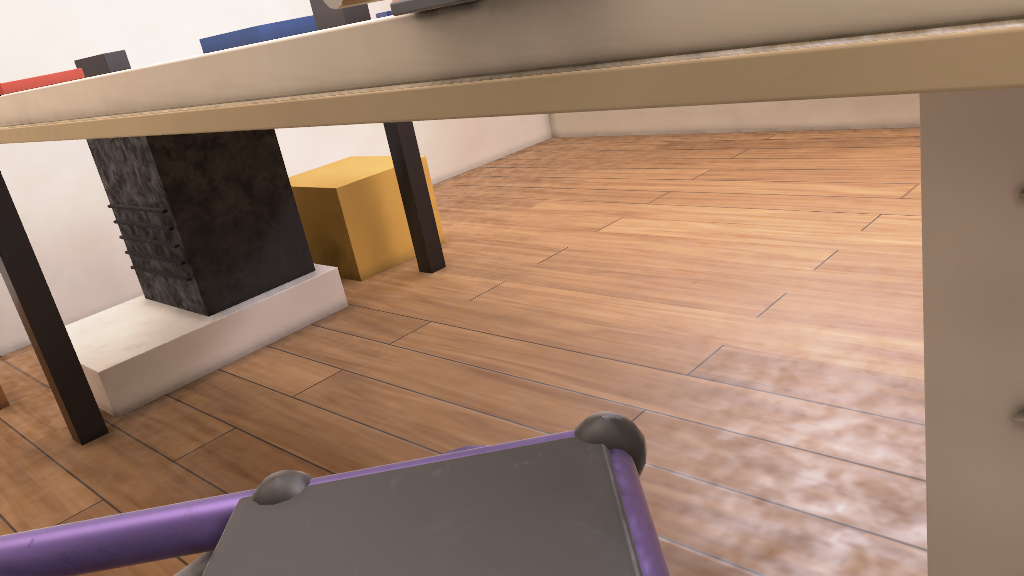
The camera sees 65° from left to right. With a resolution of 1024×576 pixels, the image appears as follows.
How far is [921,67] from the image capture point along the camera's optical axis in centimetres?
28.2

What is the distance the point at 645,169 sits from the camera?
10.332 ft

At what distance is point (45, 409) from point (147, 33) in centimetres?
133.7

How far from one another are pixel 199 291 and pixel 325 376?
439mm

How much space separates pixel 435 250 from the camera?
2.43 m

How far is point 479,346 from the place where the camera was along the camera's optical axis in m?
1.86

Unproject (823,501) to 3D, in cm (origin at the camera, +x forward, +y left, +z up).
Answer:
(113.1, -43.6, -29.9)

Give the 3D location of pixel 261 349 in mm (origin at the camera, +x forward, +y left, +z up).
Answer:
(2110, 654, -161)

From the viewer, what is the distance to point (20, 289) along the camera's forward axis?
1647 mm

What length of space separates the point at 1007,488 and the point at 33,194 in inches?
105.08

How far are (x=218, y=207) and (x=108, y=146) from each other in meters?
0.34

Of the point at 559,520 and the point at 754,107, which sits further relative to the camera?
the point at 754,107

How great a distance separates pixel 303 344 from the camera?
208.6cm

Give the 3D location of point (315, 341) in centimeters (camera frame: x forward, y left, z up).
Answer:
(209.0, 50.8, -13.8)

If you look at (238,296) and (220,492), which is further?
(238,296)

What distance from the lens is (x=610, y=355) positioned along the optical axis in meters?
1.69

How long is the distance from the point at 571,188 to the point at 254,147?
4.391ft

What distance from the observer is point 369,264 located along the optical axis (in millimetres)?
2507

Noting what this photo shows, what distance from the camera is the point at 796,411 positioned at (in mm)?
1356

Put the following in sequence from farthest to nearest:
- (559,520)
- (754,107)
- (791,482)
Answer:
(754,107)
(791,482)
(559,520)

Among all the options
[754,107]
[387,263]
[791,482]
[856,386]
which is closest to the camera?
[791,482]

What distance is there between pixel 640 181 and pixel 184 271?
5.404ft

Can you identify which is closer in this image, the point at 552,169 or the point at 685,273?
the point at 685,273
